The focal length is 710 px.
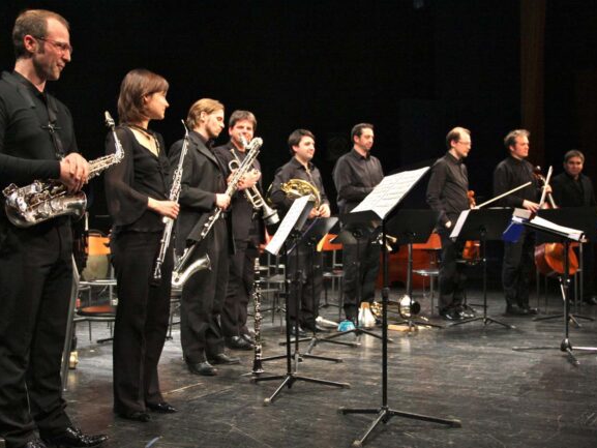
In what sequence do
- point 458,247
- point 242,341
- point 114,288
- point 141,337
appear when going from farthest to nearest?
point 114,288 → point 458,247 → point 242,341 → point 141,337

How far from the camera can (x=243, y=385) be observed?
4342 millimetres

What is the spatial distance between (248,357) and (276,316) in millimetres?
2394

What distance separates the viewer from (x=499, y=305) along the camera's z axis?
26.7 feet

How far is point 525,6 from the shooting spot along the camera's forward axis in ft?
32.7

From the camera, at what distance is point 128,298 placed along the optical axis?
136 inches

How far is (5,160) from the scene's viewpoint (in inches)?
107

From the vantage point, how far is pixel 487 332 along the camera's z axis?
6.30 meters

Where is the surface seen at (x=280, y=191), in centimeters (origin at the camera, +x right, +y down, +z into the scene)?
(-15, -28, 608)

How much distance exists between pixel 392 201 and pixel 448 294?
4.01 meters

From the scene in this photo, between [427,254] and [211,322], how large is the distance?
17.5 ft

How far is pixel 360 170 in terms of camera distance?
654 cm

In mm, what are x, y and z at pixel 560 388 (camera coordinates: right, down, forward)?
(1577, 991, 4242)

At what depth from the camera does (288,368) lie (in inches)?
166

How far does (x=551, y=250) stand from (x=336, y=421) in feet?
14.7

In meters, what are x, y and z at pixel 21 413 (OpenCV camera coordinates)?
(-1.12, 0.77, 2.86)

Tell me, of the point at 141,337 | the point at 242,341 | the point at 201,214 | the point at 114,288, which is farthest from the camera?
the point at 114,288

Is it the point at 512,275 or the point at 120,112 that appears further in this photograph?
the point at 512,275

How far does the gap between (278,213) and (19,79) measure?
3539 mm

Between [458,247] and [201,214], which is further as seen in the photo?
[458,247]

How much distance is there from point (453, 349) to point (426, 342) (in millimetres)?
334

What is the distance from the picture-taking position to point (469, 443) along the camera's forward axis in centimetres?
319
